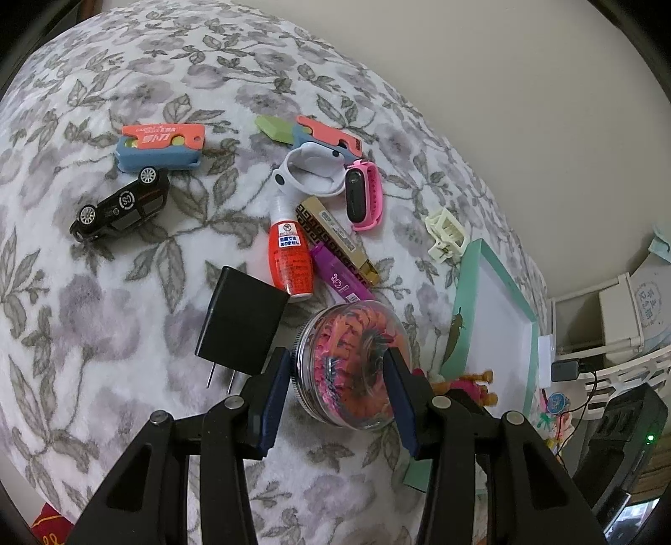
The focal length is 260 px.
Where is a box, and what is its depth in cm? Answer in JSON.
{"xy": [320, 226], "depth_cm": 18.1}
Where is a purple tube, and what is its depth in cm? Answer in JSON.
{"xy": [329, 267], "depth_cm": 18.1}
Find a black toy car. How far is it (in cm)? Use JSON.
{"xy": [138, 201], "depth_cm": 11.3}
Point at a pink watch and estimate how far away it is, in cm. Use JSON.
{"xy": [362, 177], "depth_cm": 19.1}
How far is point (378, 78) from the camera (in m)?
0.35
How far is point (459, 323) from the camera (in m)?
0.24
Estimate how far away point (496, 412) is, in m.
0.27
